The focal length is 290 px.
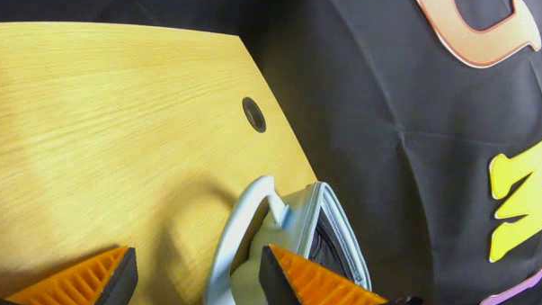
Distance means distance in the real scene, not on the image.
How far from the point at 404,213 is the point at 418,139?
0.561 feet

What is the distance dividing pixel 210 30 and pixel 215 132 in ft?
1.141

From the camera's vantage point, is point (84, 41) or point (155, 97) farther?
point (155, 97)

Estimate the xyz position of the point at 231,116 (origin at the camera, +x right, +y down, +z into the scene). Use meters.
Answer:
(-0.043, -0.045, 0.310)

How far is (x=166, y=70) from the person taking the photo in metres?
0.228

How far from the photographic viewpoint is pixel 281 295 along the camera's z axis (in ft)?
0.350

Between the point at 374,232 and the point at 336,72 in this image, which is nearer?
the point at 336,72

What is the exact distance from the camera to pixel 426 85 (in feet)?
1.453

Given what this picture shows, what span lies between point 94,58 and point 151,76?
0.181ft

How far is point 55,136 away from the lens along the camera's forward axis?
4.43 inches

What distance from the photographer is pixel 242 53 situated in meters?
0.459

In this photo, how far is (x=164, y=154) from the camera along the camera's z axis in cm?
18.5

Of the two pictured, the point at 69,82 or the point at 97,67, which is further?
the point at 97,67

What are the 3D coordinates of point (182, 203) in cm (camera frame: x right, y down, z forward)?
(-5.8, 4.0, 18.2)

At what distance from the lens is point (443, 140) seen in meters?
0.467

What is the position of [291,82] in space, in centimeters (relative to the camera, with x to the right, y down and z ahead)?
(4.0, -13.9, 49.8)

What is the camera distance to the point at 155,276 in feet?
0.447

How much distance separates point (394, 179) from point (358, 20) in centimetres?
32.7

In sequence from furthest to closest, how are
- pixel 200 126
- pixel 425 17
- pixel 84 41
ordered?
pixel 425 17
pixel 200 126
pixel 84 41

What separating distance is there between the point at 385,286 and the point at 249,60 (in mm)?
666

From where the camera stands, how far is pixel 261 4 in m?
0.457

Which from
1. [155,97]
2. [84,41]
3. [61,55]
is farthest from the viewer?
[155,97]

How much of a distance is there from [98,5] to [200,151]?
0.481 metres
